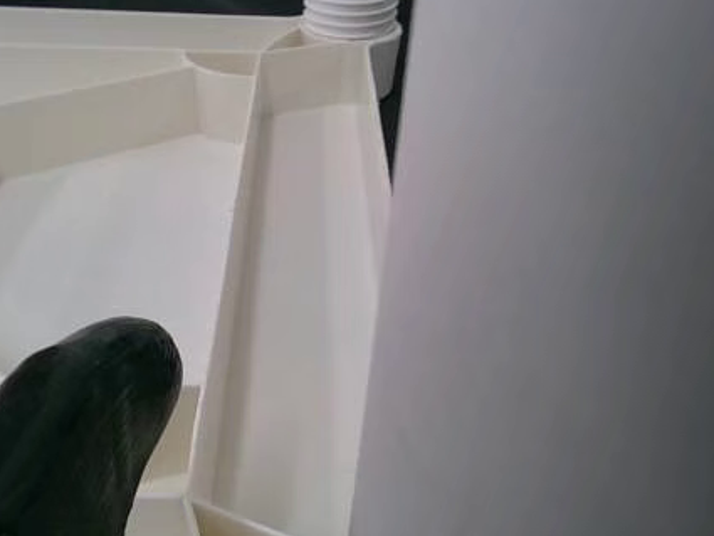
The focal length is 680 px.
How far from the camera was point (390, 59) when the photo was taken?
350 millimetres

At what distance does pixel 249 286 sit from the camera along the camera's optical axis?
0.218 metres

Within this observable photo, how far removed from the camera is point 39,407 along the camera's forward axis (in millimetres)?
67

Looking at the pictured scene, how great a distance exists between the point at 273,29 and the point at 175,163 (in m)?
0.097

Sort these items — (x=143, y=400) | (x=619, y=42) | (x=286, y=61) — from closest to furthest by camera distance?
(x=619, y=42), (x=143, y=400), (x=286, y=61)

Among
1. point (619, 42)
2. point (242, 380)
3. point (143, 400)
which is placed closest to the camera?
point (619, 42)

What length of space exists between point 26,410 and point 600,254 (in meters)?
0.056

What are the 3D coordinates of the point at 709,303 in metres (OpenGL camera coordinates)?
(0.026, -0.003, -0.052)

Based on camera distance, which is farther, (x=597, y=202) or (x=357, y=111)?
(x=357, y=111)

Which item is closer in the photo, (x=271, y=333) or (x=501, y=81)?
(x=501, y=81)

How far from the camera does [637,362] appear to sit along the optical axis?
5.4cm

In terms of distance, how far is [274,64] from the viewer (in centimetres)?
32.6

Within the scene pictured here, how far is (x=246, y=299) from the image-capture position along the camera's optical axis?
212 millimetres

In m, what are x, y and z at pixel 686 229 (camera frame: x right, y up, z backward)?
(0.023, 0.003, -0.049)

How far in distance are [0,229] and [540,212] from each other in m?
0.252

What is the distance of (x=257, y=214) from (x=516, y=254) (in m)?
0.209

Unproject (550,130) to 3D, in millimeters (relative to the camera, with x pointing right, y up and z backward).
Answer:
(13, 10, -48)

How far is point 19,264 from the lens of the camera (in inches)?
9.24

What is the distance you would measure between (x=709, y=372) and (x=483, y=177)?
0.023 m

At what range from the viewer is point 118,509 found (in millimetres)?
75

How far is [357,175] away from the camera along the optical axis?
11.09 inches

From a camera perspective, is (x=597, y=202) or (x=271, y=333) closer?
(x=597, y=202)
